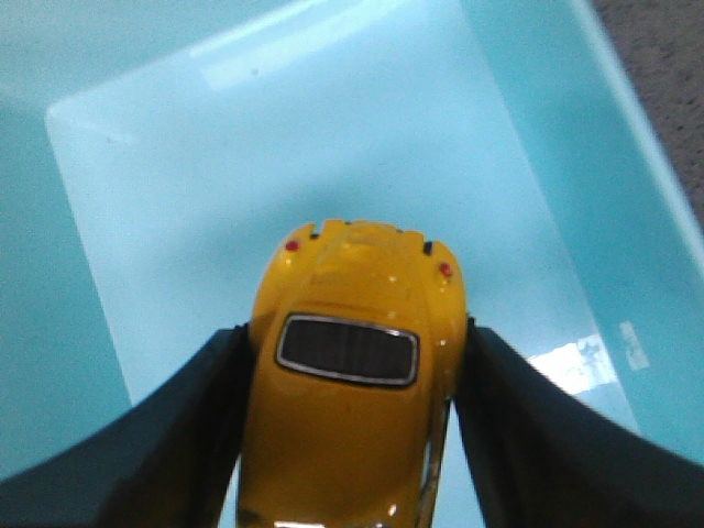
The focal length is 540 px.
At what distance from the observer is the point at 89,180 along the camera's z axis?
28.5cm

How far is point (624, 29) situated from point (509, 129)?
70 mm

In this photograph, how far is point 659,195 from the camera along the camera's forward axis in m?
0.159

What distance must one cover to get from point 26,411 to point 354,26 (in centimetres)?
22.3

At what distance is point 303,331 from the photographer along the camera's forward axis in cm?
10.1

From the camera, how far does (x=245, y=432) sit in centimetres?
10.3

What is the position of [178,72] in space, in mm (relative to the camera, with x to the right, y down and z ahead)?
(-90, -87, 281)

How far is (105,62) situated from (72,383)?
0.150 m

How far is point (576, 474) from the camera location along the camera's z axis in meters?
0.067

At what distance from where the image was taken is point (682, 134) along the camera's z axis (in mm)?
245

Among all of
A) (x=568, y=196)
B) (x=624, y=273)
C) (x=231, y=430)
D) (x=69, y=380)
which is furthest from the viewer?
(x=69, y=380)

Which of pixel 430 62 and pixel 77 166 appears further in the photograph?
pixel 77 166

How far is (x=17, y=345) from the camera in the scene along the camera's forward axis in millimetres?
222

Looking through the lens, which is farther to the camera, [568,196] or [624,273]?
[568,196]

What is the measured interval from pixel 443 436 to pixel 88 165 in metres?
0.249

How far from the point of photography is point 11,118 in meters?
0.266

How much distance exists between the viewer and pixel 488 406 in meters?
0.099

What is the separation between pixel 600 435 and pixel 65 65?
266mm

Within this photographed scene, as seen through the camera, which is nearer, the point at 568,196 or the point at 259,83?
the point at 568,196

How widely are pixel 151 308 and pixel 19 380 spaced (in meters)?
0.070

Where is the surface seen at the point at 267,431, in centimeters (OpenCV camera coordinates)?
(-1.5, 3.5, 9.8)

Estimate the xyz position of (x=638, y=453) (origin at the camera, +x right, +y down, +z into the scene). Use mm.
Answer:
(37, 28, 70)

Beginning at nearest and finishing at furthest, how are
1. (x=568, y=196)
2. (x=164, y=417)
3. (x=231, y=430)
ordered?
(x=164, y=417), (x=231, y=430), (x=568, y=196)
